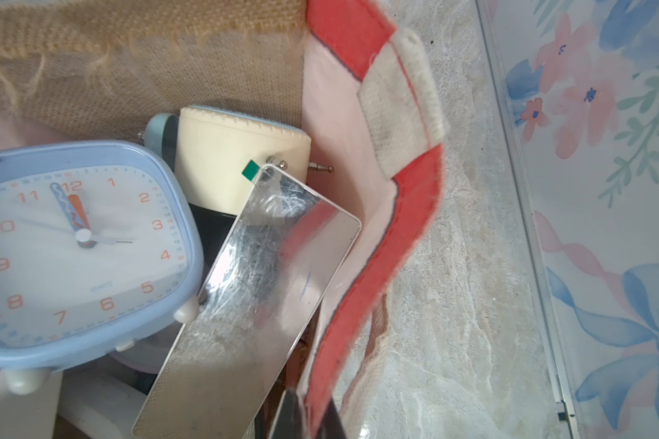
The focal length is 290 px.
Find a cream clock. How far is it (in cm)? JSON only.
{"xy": [233, 149], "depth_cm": 16.2}
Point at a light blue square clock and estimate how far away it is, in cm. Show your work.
Position in the image: (54, 252)
Endpoints: (36, 146), (88, 360)
Size in pixels = √((88 − 36)² + (360 − 146)²) = 220 px
Physical size ≈ 9.1 cm
Distance = focal length × physical size ÷ size in pixels = 290 × 9.1 ÷ 220 = 12.0 cm
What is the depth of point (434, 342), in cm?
32.0
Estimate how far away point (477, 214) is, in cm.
34.8
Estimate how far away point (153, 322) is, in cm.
13.2
